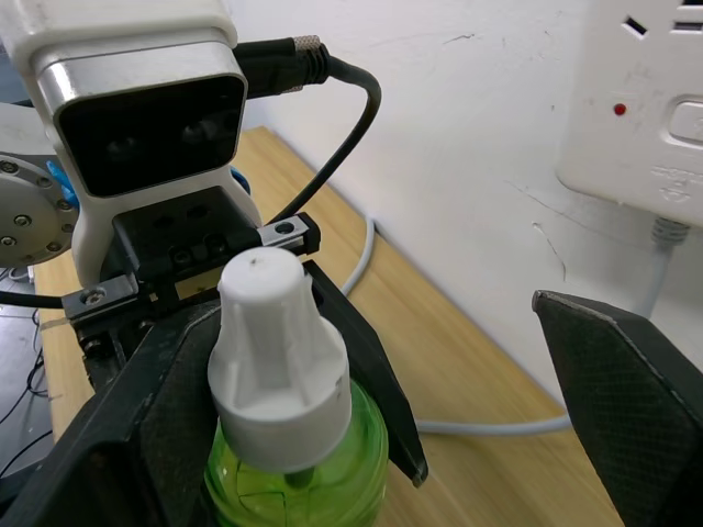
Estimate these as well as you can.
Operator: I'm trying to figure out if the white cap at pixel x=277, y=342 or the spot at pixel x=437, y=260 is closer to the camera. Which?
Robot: The white cap at pixel x=277, y=342
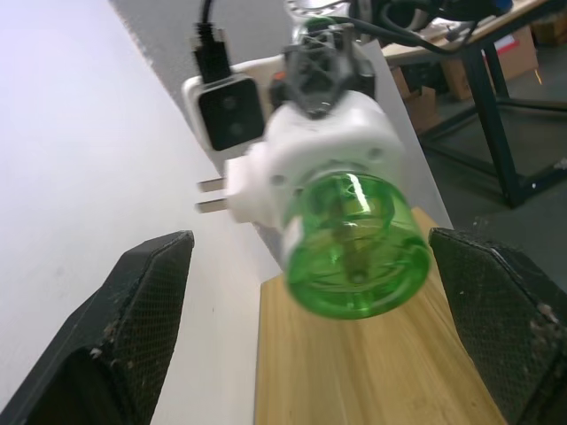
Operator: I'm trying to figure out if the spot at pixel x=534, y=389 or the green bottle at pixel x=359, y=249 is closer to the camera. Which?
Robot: The spot at pixel x=534, y=389
